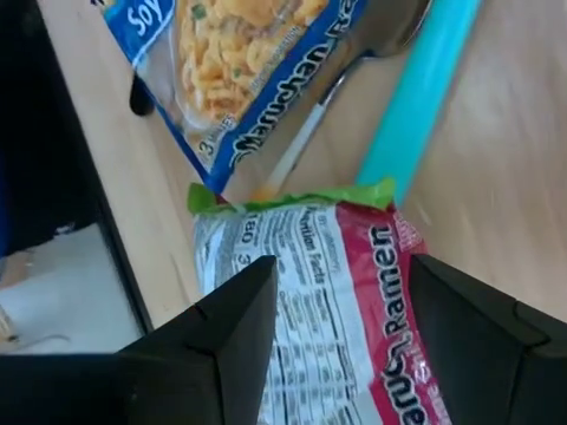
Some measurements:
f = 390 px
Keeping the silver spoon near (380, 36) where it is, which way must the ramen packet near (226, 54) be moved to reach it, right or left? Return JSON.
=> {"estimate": "right"}
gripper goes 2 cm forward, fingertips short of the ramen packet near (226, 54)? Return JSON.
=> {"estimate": true}
